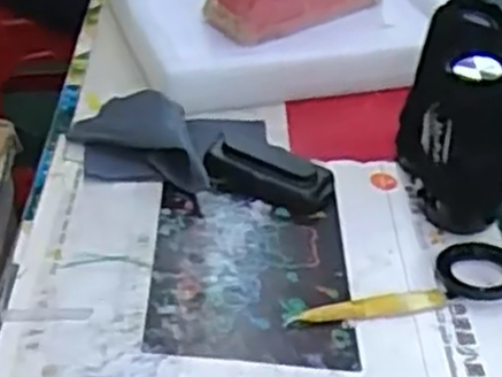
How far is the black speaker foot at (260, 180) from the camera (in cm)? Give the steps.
Edges: (205, 154), (331, 197)
Real size: about 11.1 cm
Size in the image = sqrt((331 - 205)^2 + (197 - 154)^2) = 133 px
Focal length: about 850 px
Distance = focal length * real size / size in the image = 850 * 11.1 / 133 = 70.9 cm
